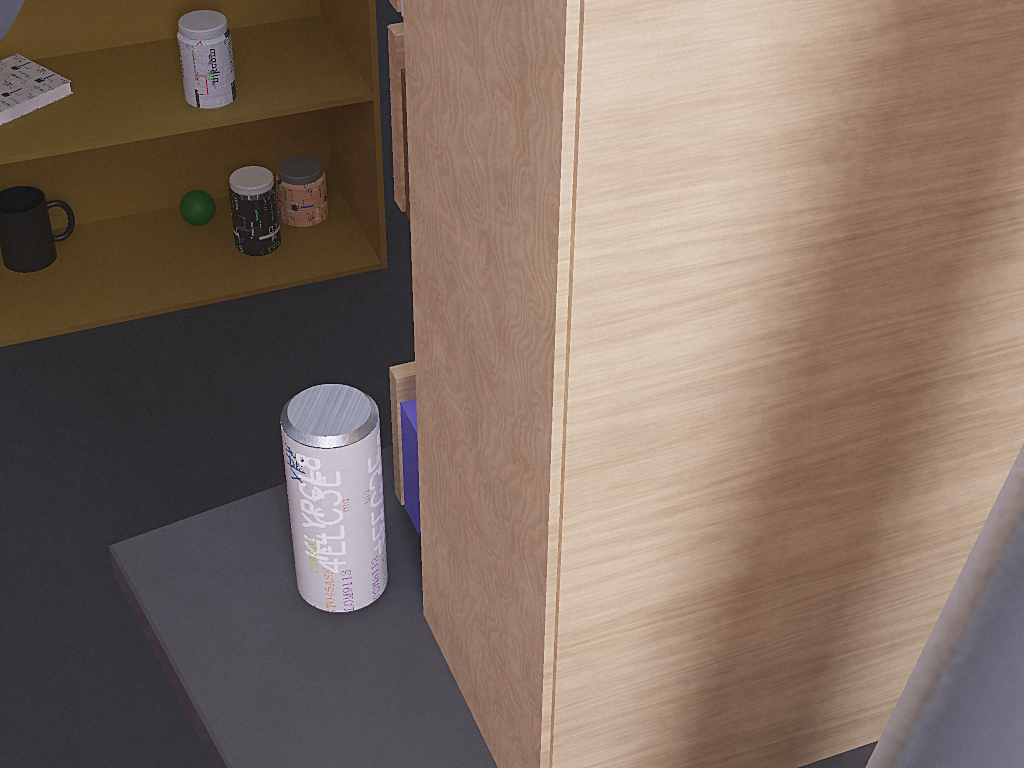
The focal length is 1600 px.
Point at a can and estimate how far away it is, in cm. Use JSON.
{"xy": [335, 496], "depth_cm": 86.8}
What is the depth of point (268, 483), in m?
2.099
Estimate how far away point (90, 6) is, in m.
2.355
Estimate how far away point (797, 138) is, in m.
0.588
